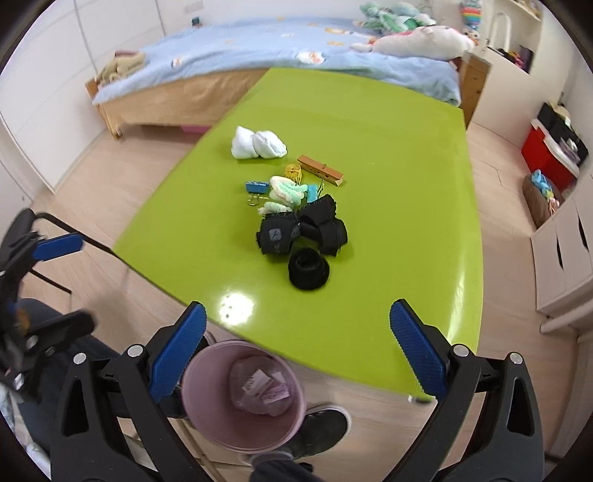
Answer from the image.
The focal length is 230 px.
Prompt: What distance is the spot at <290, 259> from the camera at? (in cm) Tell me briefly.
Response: The estimated depth of the spot at <290, 259> from the camera is 20 centimetres.

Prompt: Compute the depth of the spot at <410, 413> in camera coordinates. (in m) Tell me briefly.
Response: The spot at <410, 413> sits 0.40 metres from the camera.

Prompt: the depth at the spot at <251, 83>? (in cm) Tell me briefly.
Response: Seen from the camera, the spot at <251, 83> lies at a depth of 57 centimetres.

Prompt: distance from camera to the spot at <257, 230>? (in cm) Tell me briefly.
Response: The camera is separated from the spot at <257, 230> by 24 centimetres.

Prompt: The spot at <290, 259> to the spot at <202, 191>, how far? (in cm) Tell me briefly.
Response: Taking depth into account, the spot at <290, 259> and the spot at <202, 191> are 16 centimetres apart.

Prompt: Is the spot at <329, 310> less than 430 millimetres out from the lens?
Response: yes

